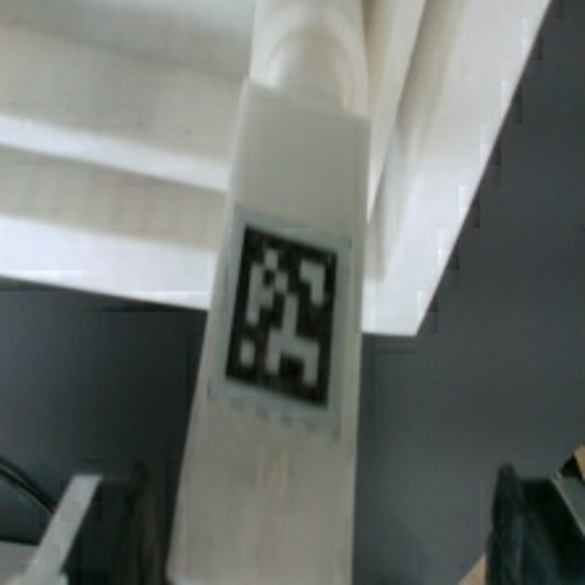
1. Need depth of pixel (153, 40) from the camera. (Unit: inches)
About 5.3 in
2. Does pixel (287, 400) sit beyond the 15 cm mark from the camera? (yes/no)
No
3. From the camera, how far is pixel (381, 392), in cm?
About 24.2 cm
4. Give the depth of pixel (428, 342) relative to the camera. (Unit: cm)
About 21.7 cm
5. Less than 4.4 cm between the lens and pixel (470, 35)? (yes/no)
No
